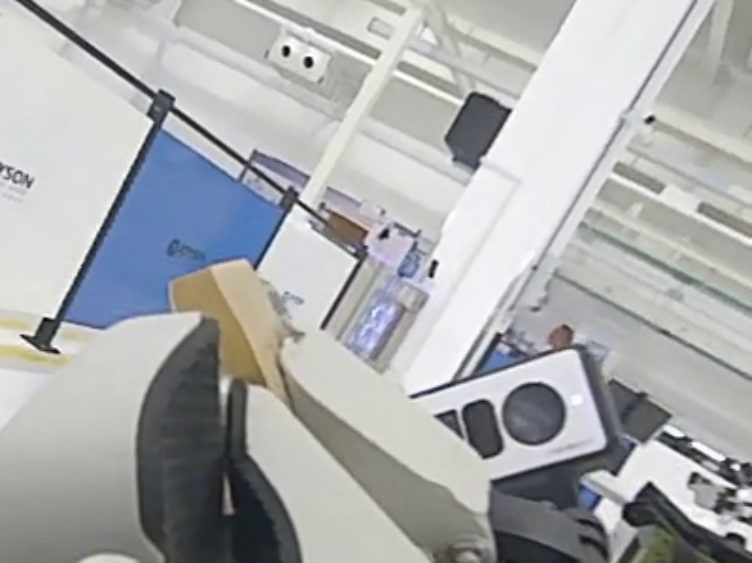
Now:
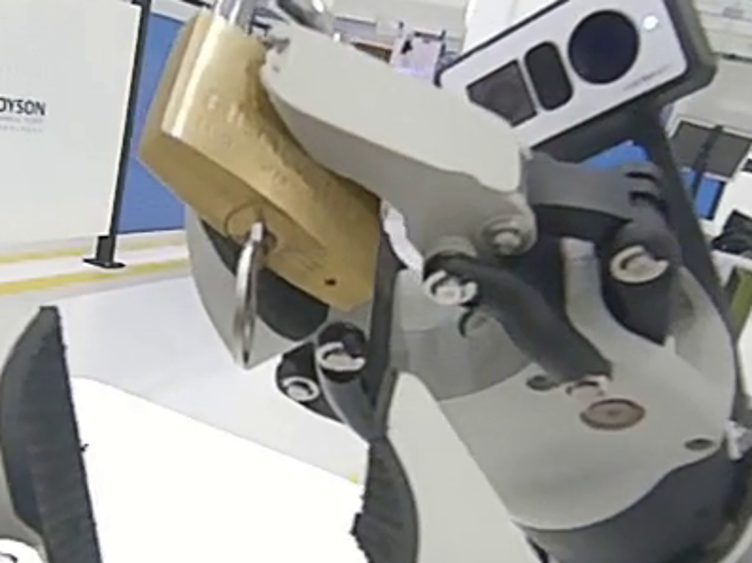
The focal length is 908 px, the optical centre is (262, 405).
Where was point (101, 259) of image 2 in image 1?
[38, 340]
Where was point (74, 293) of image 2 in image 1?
[2, 365]
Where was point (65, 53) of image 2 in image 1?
[68, 139]
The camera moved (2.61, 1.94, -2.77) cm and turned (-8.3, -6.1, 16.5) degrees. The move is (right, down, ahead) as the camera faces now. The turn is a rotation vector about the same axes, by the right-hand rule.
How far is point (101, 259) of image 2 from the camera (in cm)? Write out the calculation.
In image 1: (38, 340)
Lens distortion: small
Corrected for the turn = (38, 340) rotated by (8.3, 6.1, -16.5) degrees = (107, 263)
Shift in x = 107 - 101 = 6 px, too small to triangulate
Estimated depth ≈ 380.2 cm
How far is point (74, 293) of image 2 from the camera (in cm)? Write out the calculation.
In image 1: (2, 365)
Lens distortion: small
Corrected for the turn = (2, 365) rotated by (8.3, 6.1, -16.5) degrees = (81, 297)
Shift in x = 81 - 74 = 7 px, too small to triangulate
Estimated depth ≈ 331.3 cm
